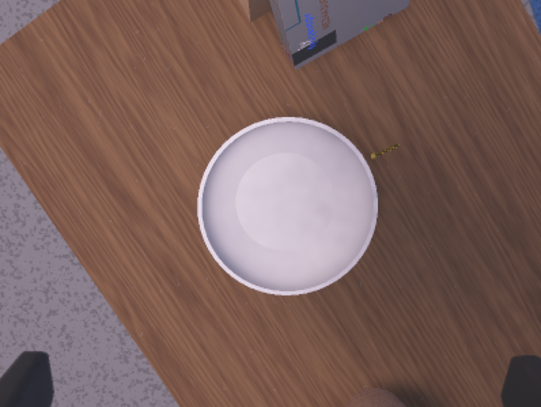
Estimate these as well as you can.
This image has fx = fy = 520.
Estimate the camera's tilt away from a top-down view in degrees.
7
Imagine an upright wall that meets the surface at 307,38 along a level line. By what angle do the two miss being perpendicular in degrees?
68
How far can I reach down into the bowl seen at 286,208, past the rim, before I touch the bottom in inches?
1.4
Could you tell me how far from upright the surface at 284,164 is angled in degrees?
90
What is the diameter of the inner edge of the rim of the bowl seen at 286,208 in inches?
5.0
